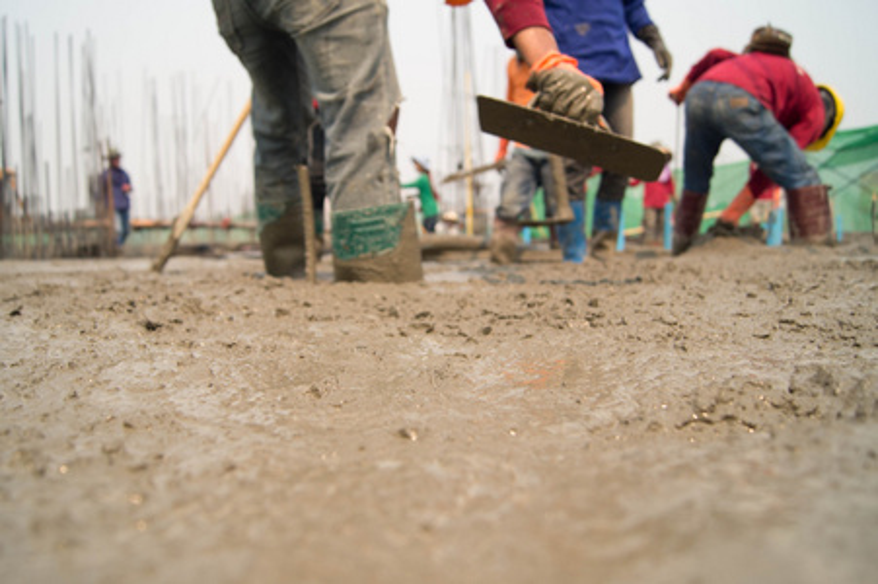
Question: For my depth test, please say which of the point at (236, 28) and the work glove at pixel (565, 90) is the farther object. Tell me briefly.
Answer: The more distant is the point at (236, 28).

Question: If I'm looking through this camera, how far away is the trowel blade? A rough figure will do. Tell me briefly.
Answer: The depth is 136 centimeters.

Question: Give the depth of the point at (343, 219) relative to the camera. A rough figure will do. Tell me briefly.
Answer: Looks like 151 centimeters.

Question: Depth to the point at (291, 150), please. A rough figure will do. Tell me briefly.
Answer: About 185 centimeters from the camera.

